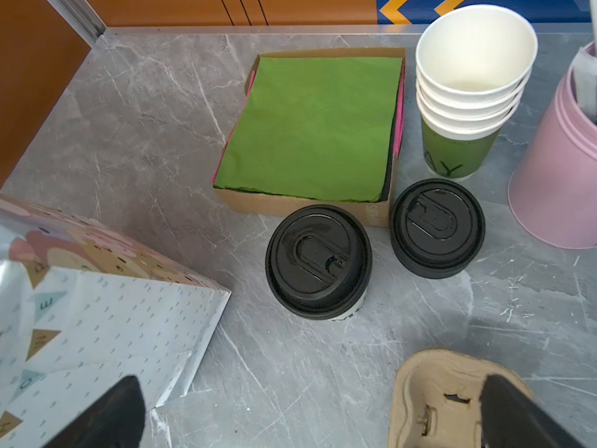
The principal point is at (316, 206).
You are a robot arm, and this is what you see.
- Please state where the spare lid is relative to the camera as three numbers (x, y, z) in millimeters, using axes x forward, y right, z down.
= (331, 121, 28)
